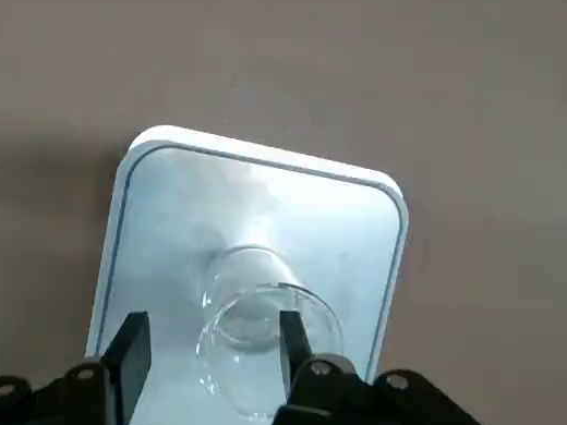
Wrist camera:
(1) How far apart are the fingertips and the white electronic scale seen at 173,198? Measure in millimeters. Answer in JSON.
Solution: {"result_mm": 66}
